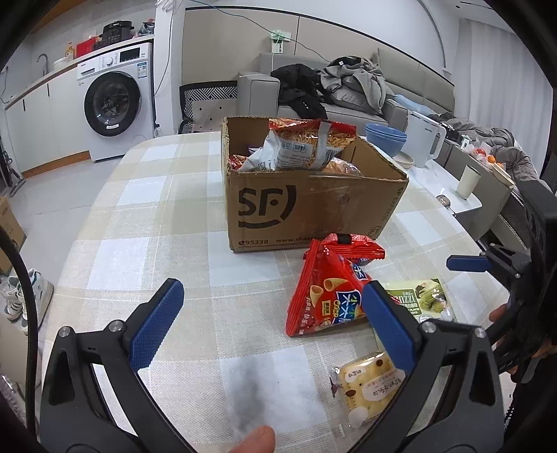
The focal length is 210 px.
Operator: Estimate how far from the lens pixel (311,137) is. Reply in plain English.
Robot: The depth is 21 cm.
Operator: From where this photo was taken, how far away is pixel (455,170)? Reply in plain English.
Robot: I'd say 124 cm.
Operator: Check whether the distance from the camera to pixel (268,106) exceeds 250 cm.
Robot: no
